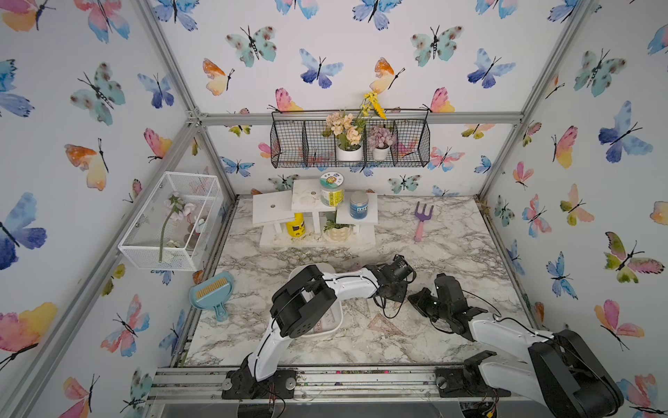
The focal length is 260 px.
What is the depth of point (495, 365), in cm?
61.3
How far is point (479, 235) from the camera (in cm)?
109.7
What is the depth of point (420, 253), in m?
1.05
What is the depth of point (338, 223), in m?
0.96
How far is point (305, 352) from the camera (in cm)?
81.5
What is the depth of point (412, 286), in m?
0.95
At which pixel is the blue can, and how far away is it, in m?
(359, 200), 0.898 m
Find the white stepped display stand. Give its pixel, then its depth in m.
(296, 216), 0.979 m
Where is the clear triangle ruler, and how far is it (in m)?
(362, 304), 0.908 m
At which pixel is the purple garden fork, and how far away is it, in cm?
(422, 216), 116.4 cm
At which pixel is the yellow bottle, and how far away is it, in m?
(296, 228), 1.016 m
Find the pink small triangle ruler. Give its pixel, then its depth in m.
(394, 329), 0.856 m
